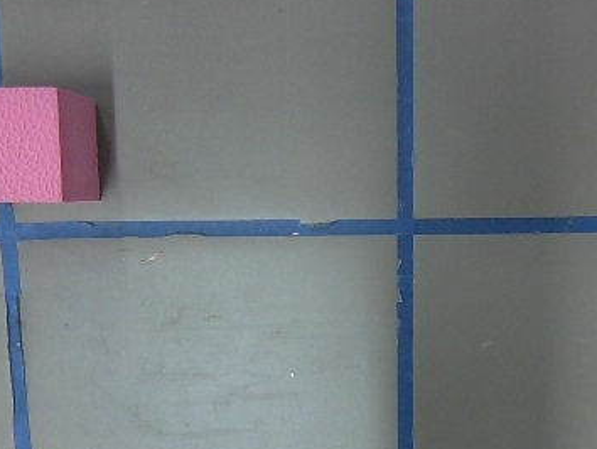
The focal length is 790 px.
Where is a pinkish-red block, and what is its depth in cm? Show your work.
Pixel: (16, 146)
Opposite edges: (21, 86), (21, 203)
Size in the image = 203 − 86 = 117 px
True size ≈ 6.0 cm
Depth = focal length × true size ÷ size in the image = 790 × 6.0 ÷ 117 = 40.5 cm
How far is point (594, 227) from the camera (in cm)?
48.3
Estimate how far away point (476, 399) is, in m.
0.499
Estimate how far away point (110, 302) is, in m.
0.483
